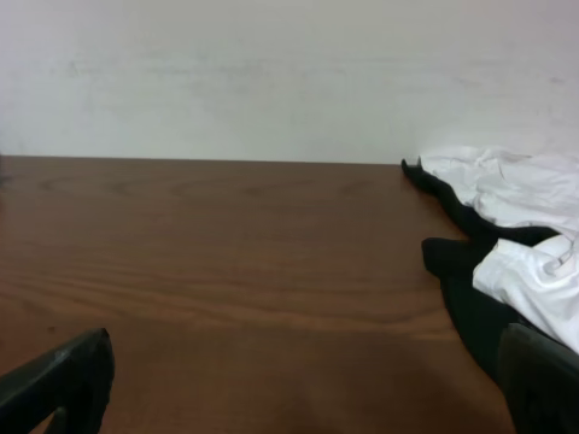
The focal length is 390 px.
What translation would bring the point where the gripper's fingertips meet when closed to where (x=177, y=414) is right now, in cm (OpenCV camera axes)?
(-7.8, 9.9, 17.1)

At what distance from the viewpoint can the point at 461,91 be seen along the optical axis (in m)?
0.532

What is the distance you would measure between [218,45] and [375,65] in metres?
0.217

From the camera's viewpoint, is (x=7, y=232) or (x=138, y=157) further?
(x=138, y=157)

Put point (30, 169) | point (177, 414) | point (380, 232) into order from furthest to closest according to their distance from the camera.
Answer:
1. point (30, 169)
2. point (380, 232)
3. point (177, 414)

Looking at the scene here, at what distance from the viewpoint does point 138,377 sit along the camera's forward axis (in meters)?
0.292

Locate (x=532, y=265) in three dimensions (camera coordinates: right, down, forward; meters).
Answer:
(0.213, 0.043, 0.334)

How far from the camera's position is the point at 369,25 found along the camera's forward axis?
503mm

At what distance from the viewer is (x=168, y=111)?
60.2cm

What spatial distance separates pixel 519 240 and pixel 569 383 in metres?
0.354

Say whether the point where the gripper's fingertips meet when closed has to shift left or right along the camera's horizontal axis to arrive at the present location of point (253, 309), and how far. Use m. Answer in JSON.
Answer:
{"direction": "left", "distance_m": 0.034}

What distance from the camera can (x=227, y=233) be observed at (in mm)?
458

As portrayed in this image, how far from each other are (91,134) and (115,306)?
39.2 cm

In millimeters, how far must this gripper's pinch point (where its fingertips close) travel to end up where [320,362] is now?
217

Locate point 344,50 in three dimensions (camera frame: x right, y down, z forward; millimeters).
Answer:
(74, -226, 523)

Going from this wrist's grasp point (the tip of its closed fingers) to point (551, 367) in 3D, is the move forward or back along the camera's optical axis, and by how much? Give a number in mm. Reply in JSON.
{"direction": "back", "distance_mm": 22}

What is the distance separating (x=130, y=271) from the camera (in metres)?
0.401

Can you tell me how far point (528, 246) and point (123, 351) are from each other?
373 millimetres

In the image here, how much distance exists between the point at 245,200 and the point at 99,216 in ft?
0.605

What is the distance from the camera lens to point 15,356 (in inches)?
12.34

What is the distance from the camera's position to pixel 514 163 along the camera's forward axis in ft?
1.769

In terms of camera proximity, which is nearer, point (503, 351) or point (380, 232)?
point (503, 351)

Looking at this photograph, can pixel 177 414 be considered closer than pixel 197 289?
Yes

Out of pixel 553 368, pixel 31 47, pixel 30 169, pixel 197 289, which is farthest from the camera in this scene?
pixel 30 169

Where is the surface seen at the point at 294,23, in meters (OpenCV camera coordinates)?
(0.008, -0.255, 0.513)

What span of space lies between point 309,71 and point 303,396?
1.398 feet

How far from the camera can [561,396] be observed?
70 mm
